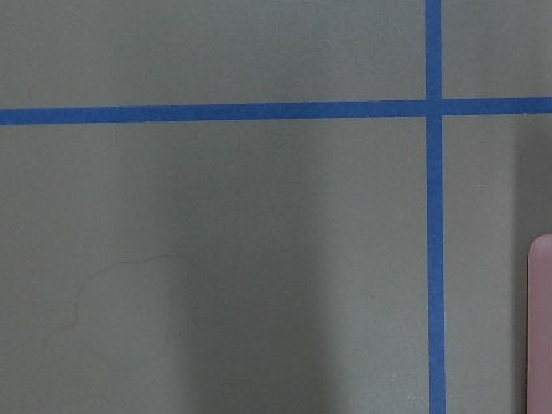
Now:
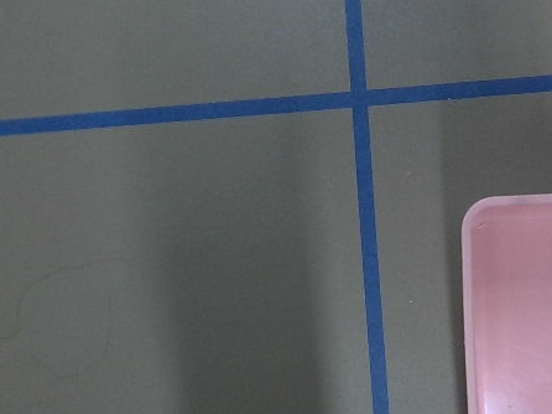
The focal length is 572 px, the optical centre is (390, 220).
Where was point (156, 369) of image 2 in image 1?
[214, 368]
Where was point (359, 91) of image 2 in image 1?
[434, 99]
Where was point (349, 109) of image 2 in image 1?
[422, 118]
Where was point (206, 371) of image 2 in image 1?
[264, 372]
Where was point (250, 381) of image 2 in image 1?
[308, 384]
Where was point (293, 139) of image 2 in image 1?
[364, 145]
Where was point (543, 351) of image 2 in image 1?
out of view
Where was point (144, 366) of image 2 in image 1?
[202, 364]
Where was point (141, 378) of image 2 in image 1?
[199, 376]
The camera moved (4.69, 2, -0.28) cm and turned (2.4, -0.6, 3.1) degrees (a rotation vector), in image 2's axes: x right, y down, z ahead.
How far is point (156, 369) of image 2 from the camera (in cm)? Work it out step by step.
In image 1: (214, 368)
Lens distortion: small
Without the rotation = (214, 368) rotated by (-2.4, 0.6, -3.1) degrees = (227, 403)
Shift in x = 227 - 156 = 71 px
Pixels from centre = 227 - 390 = -163 px
Depth = (focal length · move right - pixels from centre · move ahead) / shift = (572 · 4.69 - (-163) · (-0.28)) / 71 = (2682.68 - 45.64) / 71 = 2637.04 / 71 = 37.1 cm
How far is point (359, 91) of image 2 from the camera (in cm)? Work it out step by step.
In image 1: (434, 99)
Lens distortion: small
Without the rotation = (434, 99) rotated by (-2.4, 0.6, -3.1) degrees = (434, 121)
Shift in x = 434 - 359 = 75 px
Pixels from centre = 434 - 390 = 44 px
Depth = (focal length · move right - pixels from centre · move ahead) / shift = (572 · 4.69 - 44 · (-0.28)) / 75 = (2682.68 - (-12.32)) / 75 = 2695 / 75 = 35.9 cm
